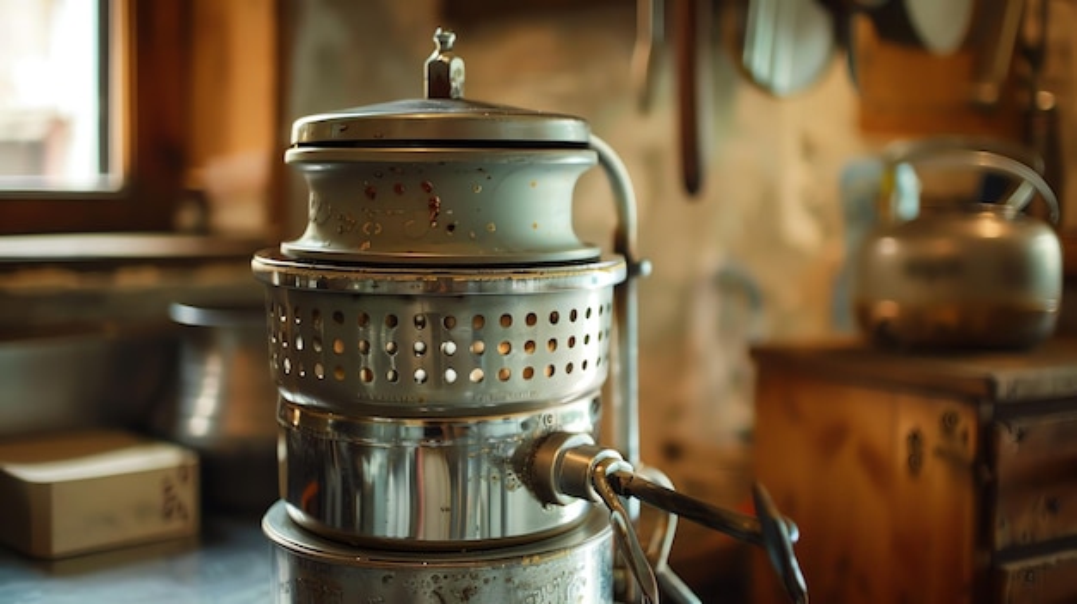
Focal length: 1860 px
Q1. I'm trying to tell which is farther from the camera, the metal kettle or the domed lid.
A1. The metal kettle.

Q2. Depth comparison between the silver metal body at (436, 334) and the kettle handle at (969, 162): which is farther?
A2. The kettle handle.

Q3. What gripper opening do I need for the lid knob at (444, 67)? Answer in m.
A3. 0.02 meters.

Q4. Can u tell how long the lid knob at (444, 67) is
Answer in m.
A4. 0.04 meters.

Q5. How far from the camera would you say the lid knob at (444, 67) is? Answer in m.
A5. 1.20 meters.

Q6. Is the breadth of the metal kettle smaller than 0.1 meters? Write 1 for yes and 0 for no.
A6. 0

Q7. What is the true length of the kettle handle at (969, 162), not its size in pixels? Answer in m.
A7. 0.17 meters.

